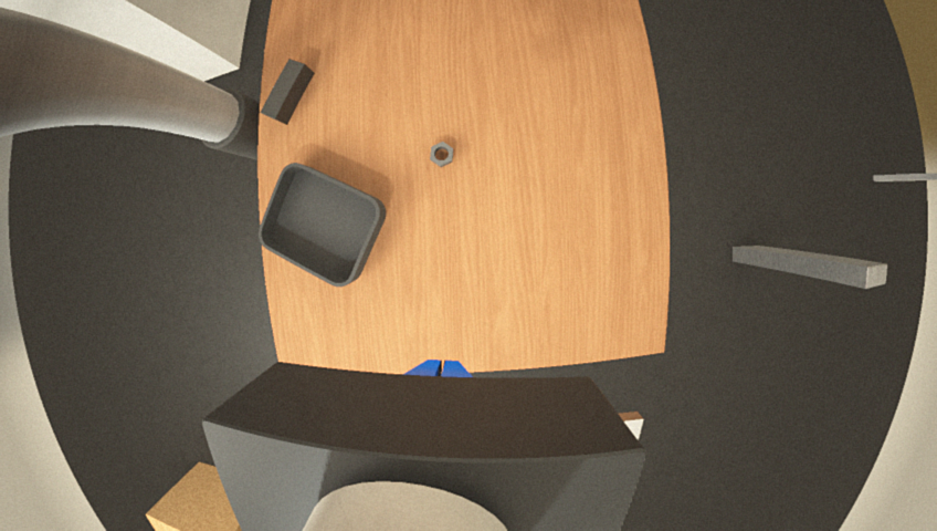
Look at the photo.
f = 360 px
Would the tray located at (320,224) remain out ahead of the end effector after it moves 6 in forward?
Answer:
Yes.
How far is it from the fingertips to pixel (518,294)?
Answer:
0.287 m.
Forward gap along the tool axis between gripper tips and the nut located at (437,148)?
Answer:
0.265 m.
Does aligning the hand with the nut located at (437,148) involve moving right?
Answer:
No.
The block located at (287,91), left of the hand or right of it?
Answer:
Left.
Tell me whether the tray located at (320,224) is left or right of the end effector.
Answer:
Left.
